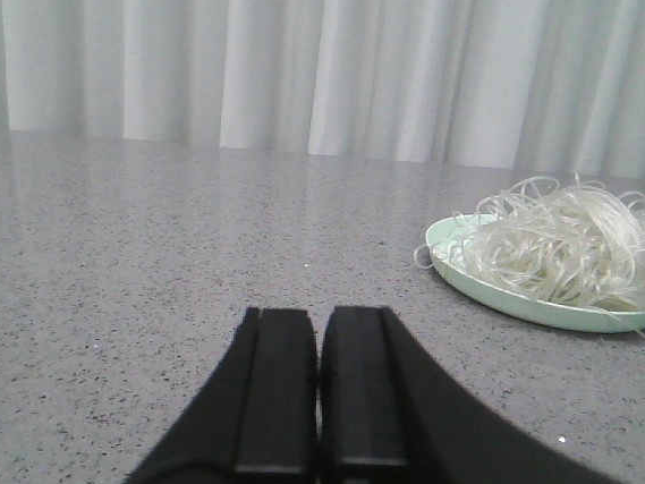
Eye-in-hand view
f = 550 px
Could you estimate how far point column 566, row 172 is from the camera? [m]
0.827 m

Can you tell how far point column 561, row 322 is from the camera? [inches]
13.9 in

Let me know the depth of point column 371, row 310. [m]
0.116 m

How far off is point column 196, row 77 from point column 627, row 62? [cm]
60.4 cm

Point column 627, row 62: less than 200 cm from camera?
Yep

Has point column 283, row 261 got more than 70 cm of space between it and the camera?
Nope

